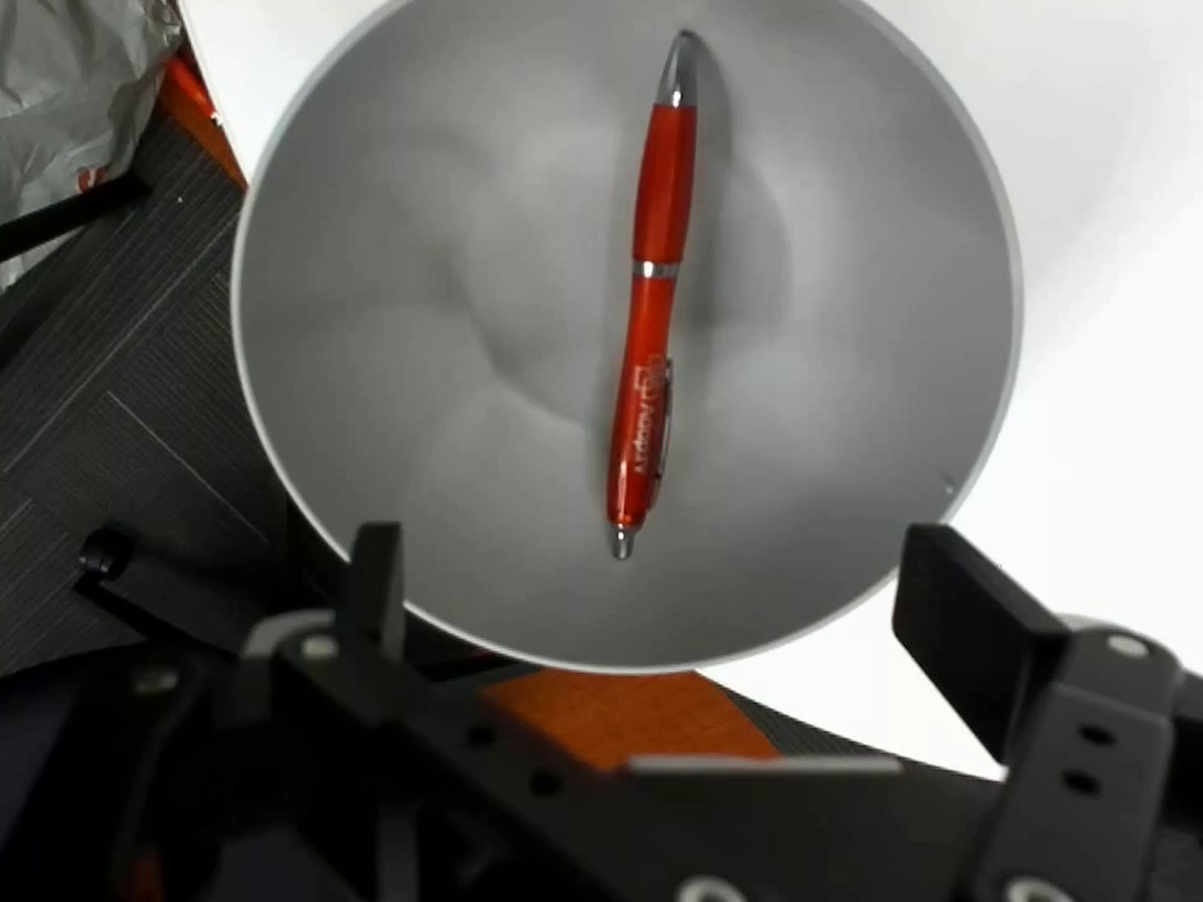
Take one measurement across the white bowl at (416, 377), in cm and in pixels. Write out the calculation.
True size ≈ 16.8 cm
Edge pixels: (234, 336), (1019, 336)
Size in pixels = 1019 - 234 = 785 px
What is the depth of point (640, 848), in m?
0.074
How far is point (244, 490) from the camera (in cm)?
129.7
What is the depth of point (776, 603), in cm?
23.4
